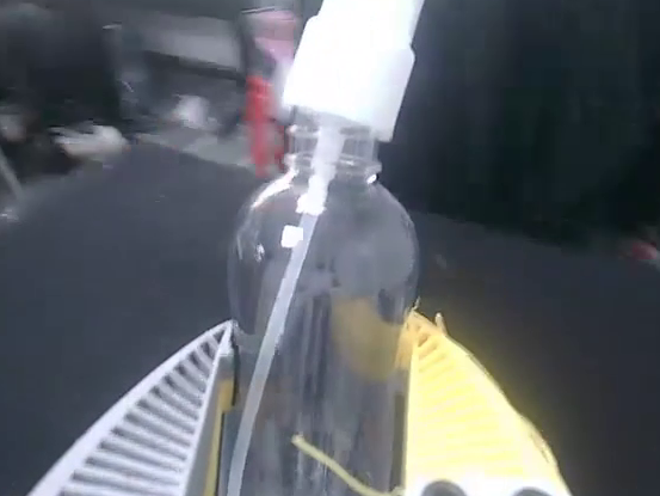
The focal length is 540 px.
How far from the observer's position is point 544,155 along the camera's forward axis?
581 millimetres

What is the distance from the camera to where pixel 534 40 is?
0.53 m

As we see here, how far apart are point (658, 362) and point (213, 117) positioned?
2.14 metres

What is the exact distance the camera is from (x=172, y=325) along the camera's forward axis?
379mm

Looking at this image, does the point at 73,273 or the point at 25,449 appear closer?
the point at 25,449

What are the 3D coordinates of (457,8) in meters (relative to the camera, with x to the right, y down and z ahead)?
(0.122, -0.229, 0.528)

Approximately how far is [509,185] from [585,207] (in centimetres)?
8.5

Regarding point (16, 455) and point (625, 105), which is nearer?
point (16, 455)

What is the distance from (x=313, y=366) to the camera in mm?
107

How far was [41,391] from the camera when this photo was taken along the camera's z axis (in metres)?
0.33

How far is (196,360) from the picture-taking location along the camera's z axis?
10.9 cm

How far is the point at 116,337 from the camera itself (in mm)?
368

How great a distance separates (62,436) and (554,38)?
52.0cm

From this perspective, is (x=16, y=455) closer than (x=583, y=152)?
Yes

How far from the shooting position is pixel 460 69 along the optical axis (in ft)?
1.83

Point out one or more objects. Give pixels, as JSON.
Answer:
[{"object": "clear bottle", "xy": [320, 271]}]

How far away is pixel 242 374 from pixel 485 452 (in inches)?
1.95

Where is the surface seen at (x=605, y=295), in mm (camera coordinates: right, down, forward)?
(197, 34, 394)
